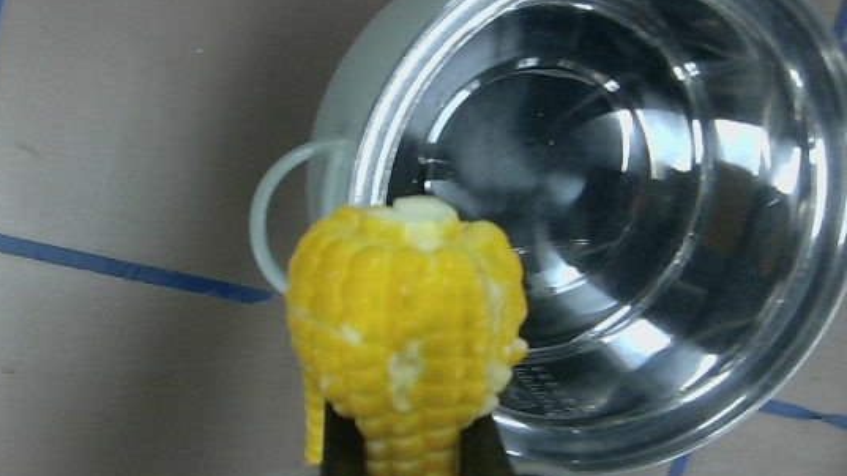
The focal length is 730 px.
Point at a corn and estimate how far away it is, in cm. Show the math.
Pixel: (402, 292)
Endpoints: (303, 372), (510, 372)
Apparent size = 510 - 303 = 207 px
Actual size ~ 3.9 cm
Depth = focal length * actual size / apparent size = 730 * 3.9 / 207 = 13.8 cm
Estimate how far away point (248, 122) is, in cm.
41.8
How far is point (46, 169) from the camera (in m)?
0.41
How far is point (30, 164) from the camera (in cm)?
40.5
